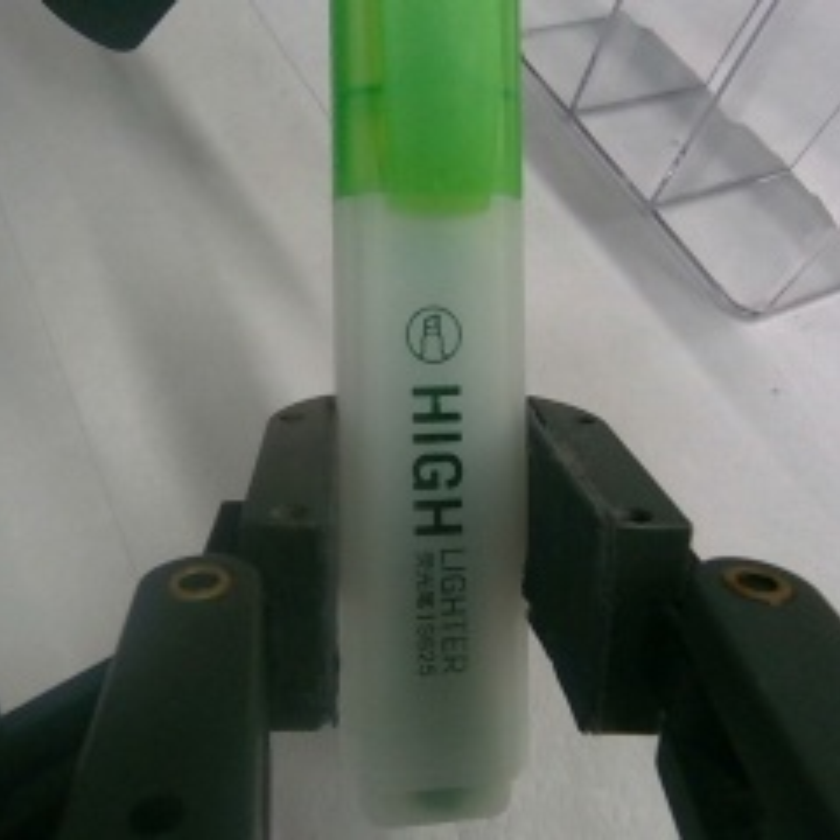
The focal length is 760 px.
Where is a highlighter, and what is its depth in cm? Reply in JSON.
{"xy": [428, 159], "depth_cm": 7.6}
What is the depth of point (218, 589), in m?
0.07
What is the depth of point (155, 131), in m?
0.20
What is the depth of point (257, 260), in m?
0.19
